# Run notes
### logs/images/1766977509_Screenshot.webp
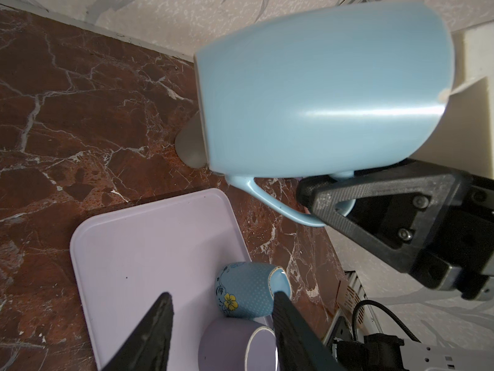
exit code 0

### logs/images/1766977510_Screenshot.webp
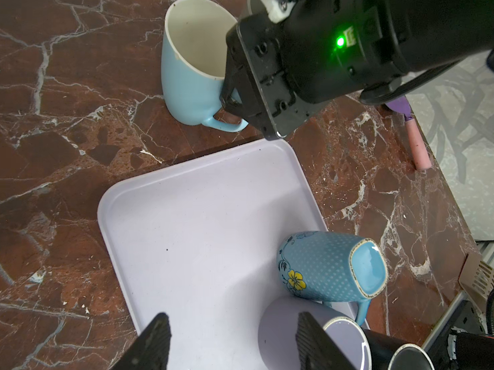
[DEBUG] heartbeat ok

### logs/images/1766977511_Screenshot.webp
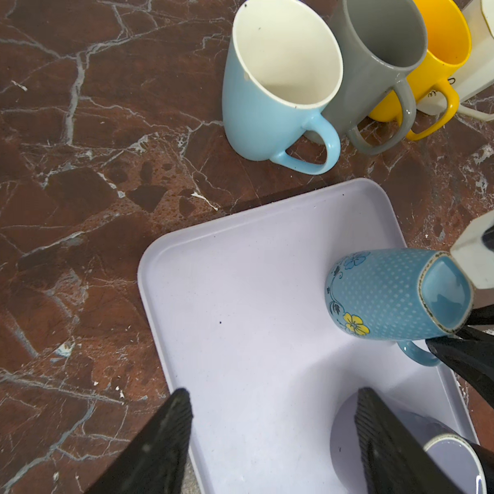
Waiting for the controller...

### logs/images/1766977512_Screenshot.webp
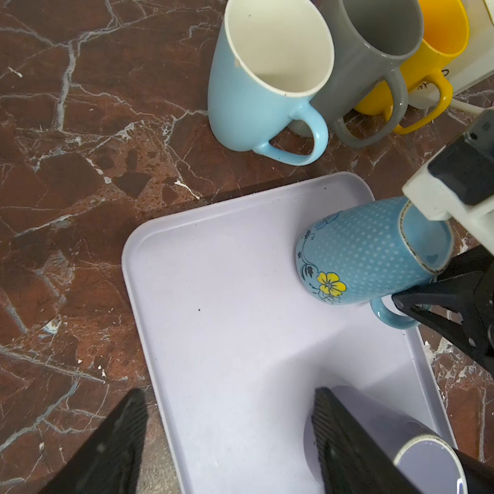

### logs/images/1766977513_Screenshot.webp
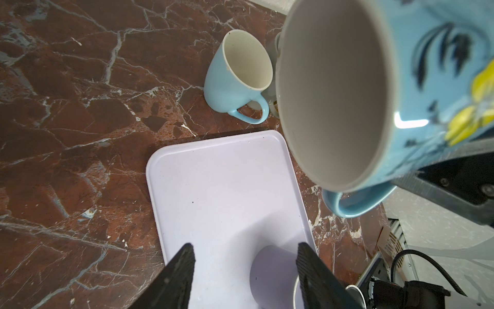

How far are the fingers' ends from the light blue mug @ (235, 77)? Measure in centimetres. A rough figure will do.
The gap between the jaw tips and the light blue mug @ (235, 77) is about 19 cm.
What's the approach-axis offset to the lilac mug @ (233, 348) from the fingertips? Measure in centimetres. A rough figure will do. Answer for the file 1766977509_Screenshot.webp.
The forward distance from the fingertips along the gripper's axis to the lilac mug @ (233, 348) is 9 cm.
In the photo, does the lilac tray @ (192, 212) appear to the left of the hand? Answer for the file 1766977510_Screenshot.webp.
yes
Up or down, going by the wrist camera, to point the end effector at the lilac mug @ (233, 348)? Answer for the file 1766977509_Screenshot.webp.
For pointing at the lilac mug @ (233, 348), the required shift in the wrist image is down.
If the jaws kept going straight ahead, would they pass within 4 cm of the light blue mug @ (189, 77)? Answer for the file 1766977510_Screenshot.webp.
no
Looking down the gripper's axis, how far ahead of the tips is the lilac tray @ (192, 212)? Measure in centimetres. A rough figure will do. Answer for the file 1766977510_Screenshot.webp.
For the fingertips to be even with the lilac tray @ (192, 212), the arm must advance 17 cm.
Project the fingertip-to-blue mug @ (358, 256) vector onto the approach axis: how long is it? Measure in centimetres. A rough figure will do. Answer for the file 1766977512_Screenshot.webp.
The axial distance from the jaws to the blue mug @ (358, 256) is 12 cm.
